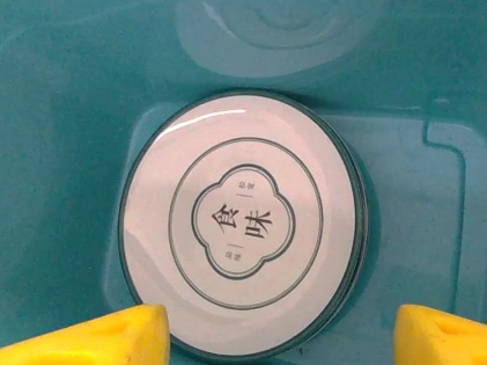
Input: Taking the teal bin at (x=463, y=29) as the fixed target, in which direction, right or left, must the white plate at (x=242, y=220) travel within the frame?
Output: right
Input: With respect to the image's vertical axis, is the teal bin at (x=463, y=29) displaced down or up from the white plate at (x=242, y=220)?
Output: up
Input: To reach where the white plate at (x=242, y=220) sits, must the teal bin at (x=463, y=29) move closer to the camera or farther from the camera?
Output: farther
